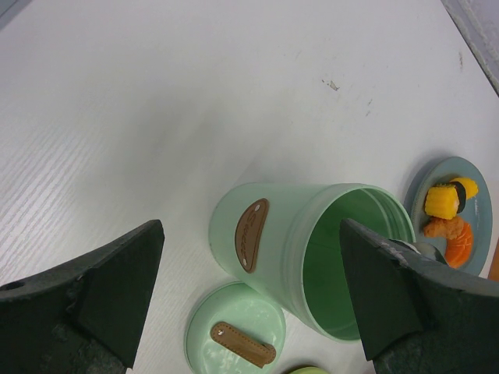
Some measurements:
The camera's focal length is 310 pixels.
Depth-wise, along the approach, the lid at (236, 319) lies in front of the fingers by 1 cm.
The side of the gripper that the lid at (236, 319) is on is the left.
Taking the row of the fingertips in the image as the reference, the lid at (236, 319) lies below it.
